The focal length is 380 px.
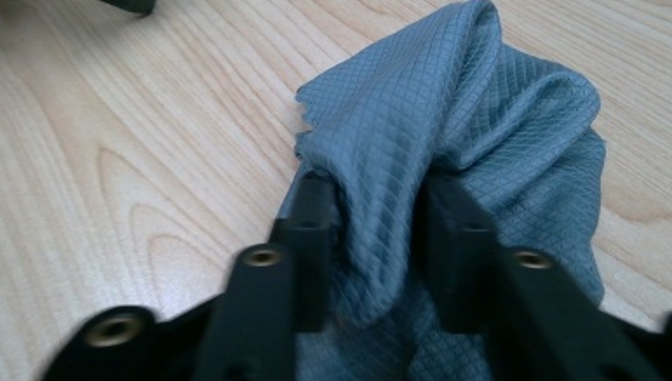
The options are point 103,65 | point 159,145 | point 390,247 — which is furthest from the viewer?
point 103,65

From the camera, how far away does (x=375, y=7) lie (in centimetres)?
17.1

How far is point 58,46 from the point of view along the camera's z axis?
17.3 cm

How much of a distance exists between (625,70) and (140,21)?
21.0 cm

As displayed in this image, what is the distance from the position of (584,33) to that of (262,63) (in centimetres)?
13.6

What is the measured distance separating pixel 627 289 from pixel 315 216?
95mm

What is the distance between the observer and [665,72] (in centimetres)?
14.2

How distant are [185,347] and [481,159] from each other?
0.083 meters

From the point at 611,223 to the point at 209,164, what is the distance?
135 millimetres

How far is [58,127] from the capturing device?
15.0 cm

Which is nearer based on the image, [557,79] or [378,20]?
[557,79]

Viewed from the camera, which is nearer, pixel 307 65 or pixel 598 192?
pixel 598 192

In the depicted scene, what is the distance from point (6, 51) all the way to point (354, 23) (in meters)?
0.158

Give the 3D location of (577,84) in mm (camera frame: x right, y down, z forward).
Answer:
(66, -29, 101)

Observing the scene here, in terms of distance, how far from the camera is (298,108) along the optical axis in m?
0.146

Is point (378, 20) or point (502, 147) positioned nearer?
point (502, 147)

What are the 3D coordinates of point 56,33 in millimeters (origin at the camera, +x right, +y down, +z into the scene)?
(-130, -73, 177)

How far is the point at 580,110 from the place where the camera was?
0.100m

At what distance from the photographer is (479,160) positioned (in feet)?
0.333

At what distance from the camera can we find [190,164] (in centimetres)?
13.8

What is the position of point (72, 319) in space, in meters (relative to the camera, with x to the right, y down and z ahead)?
(-0.079, 0.039, 0.114)

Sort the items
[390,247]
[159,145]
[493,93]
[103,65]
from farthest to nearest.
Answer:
[103,65] → [159,145] → [493,93] → [390,247]

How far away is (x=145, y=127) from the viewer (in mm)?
147
